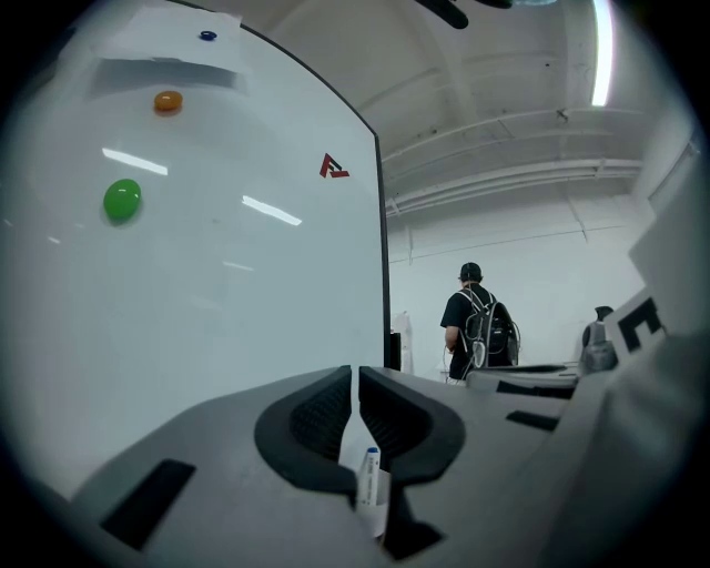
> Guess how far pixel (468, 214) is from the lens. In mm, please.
2095
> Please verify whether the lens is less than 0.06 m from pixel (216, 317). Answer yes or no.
No.
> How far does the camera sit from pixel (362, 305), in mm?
245
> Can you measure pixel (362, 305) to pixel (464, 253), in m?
2.390
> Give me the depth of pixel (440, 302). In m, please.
2.112
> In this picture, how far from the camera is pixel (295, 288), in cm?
16.5
